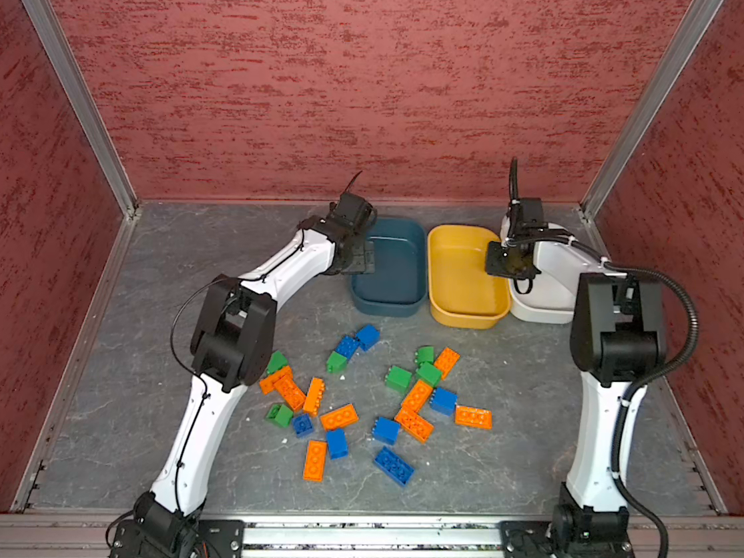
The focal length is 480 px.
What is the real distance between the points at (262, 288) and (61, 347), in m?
0.612
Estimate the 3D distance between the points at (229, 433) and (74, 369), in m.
0.384
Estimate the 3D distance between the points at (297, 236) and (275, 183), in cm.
51.6
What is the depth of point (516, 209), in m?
0.891
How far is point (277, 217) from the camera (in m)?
1.213
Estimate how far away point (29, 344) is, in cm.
88.0
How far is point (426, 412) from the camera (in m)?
0.900
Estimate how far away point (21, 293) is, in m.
0.855
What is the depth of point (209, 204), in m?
1.243
